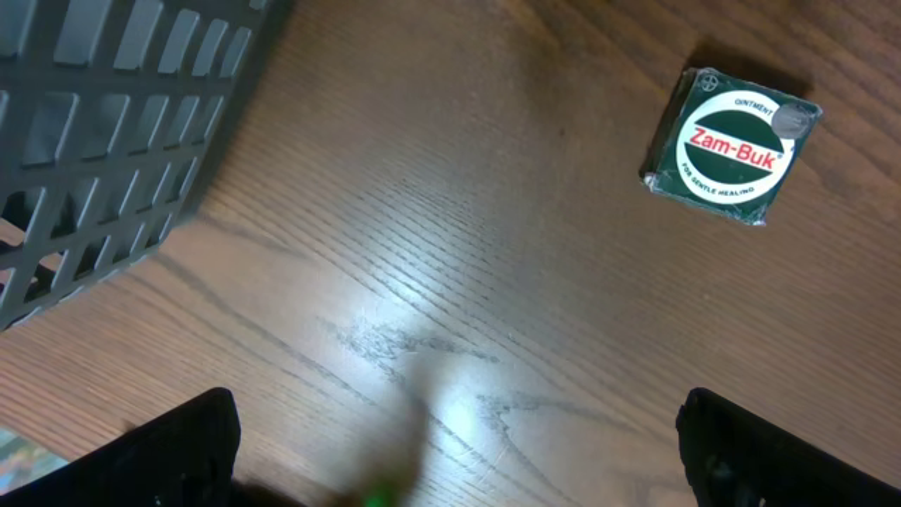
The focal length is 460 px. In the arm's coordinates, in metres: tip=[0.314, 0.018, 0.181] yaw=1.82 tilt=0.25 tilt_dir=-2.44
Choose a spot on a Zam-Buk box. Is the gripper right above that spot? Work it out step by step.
Zam-Buk box: pixel (732, 145)
Going straight down, the gripper lands at: (486, 236)
Offset right in the picture ≈ 0.123 m
Offset up in the picture ≈ 0.056 m
Picture right, in the arm's axes = (cos(yaw), sin(yaw)) = (cos(1.82), sin(1.82)) = (-0.247, 0.969)
Picture up, in the arm's axes = (-sin(yaw), cos(yaw)) = (-0.969, -0.247)
Move = offset right × picture right + offset up × picture up = 0.123 × (-0.247, 0.969) + 0.056 × (-0.969, -0.247) = (-0.085, 0.105) m
New position = tip + move = (0.314, 0.018) + (-0.085, 0.105) = (0.229, 0.123) m
Length of the move = √((-0.085)² + 0.105²) = 0.135 m
Lined up (within 0.02 m)? 0.135 ≥ 0.02, so no
